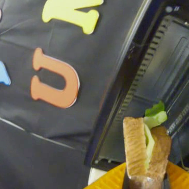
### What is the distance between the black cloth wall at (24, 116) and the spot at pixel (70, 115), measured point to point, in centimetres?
33.8 centimetres

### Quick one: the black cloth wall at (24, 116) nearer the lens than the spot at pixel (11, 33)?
no

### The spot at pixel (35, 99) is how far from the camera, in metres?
0.940 metres

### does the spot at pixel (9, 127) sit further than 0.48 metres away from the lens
yes

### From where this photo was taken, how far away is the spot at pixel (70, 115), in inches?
35.8 inches

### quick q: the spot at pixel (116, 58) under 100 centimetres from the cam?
yes

